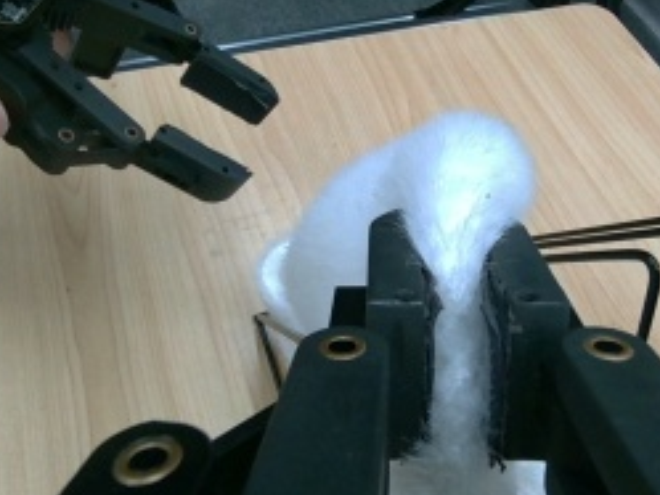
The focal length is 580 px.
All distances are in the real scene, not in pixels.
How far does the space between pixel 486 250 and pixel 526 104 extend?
1.227 ft

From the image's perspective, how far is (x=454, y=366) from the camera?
86 mm

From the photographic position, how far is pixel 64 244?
35.0cm

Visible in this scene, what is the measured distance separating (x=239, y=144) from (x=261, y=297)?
0.12 m

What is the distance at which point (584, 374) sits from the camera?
0.206 feet

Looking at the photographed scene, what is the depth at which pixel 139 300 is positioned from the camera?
33.5 cm

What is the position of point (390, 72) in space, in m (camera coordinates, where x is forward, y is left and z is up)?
(0.438, -0.048, 0.136)

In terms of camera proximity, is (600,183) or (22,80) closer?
(22,80)

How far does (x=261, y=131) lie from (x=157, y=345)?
0.528 feet

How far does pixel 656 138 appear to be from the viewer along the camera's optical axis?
1.372ft

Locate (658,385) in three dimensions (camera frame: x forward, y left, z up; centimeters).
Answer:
(6.0, -3.6, -1.5)

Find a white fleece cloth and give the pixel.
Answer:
(436, 202)

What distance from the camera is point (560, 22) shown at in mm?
483

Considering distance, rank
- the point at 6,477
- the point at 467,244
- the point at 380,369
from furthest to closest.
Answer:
the point at 6,477 > the point at 467,244 > the point at 380,369

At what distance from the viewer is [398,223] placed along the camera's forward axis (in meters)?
0.11

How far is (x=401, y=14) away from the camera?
4.693 feet

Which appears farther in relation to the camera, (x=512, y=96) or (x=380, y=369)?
(x=512, y=96)

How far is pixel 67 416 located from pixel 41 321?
0.182 feet
